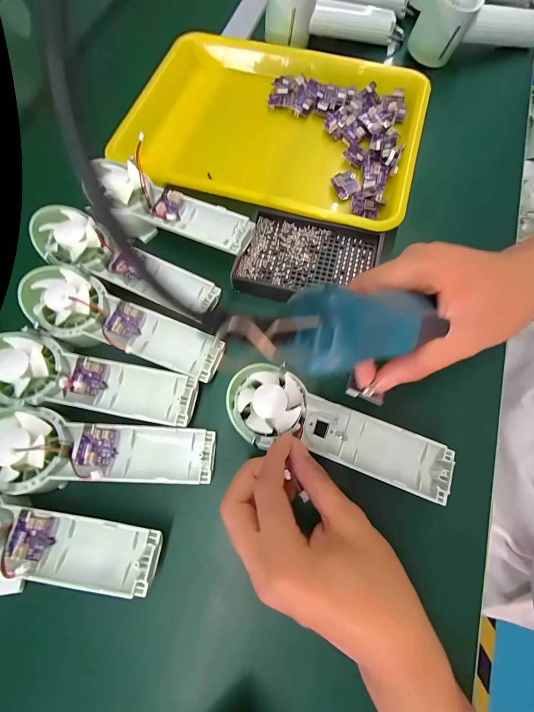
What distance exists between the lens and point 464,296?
178 millimetres

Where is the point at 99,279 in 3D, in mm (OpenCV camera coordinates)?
(-158, -73, 283)

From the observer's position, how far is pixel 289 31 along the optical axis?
1.322ft

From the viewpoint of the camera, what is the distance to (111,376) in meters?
0.265

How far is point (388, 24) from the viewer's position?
0.412 metres

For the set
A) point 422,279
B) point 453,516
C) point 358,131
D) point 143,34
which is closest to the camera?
point 422,279

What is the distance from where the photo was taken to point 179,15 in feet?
4.603

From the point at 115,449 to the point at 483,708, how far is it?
1.165m

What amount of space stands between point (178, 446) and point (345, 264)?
0.235m

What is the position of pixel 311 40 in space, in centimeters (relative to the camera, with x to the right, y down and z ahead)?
(6.4, -44.7, 42.5)

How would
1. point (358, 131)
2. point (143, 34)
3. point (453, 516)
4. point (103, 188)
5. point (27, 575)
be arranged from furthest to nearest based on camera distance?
1. point (143, 34)
2. point (358, 131)
3. point (103, 188)
4. point (453, 516)
5. point (27, 575)

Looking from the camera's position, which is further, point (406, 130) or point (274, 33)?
point (274, 33)

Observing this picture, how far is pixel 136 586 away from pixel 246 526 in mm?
99

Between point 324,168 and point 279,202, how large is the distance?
110 millimetres

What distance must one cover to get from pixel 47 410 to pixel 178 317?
129 millimetres

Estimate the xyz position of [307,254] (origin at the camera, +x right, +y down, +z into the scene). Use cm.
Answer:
(4.2, -10.4, 30.8)

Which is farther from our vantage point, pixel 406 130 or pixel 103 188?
pixel 406 130

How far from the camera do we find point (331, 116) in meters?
0.365

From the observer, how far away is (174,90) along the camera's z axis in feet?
1.196

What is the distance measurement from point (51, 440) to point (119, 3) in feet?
6.066

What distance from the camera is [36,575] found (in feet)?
0.683

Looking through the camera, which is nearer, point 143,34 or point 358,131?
point 358,131

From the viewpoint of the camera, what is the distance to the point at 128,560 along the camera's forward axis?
0.222 metres
